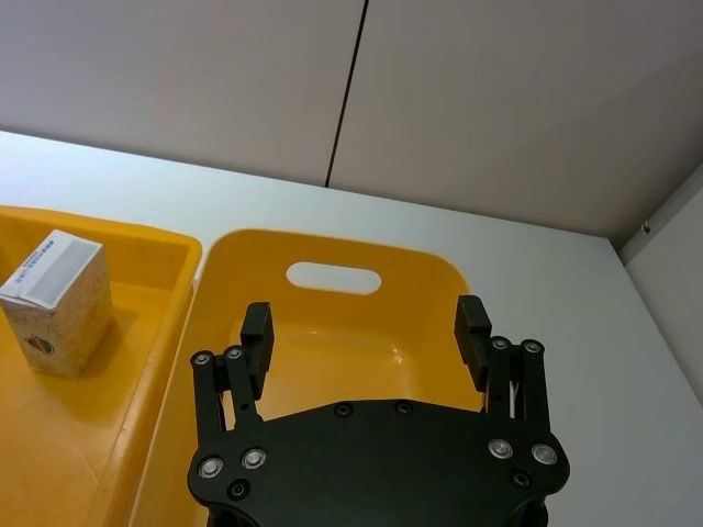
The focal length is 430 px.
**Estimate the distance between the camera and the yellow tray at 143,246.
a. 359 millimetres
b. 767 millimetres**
a

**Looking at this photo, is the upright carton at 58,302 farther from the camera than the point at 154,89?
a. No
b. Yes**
a

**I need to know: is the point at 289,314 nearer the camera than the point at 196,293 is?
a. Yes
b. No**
b

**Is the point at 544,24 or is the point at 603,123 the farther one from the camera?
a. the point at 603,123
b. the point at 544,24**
a

